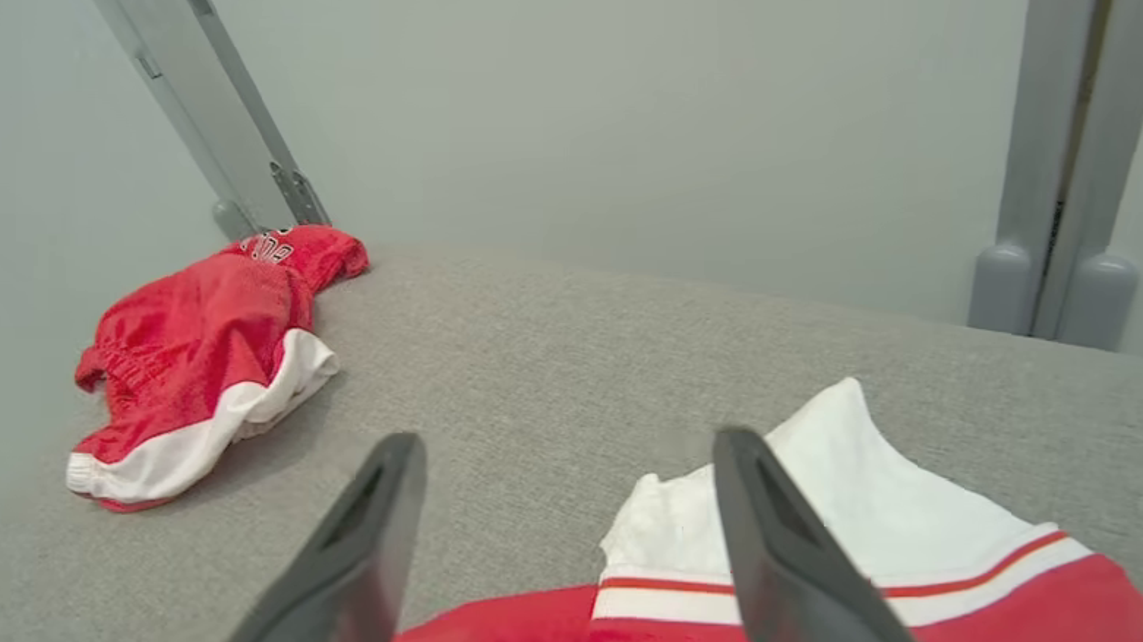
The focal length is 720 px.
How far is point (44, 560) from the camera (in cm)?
39.3
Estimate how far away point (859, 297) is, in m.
0.668
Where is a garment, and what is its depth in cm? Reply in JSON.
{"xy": [208, 356], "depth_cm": 37.8}
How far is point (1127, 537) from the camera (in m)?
0.239
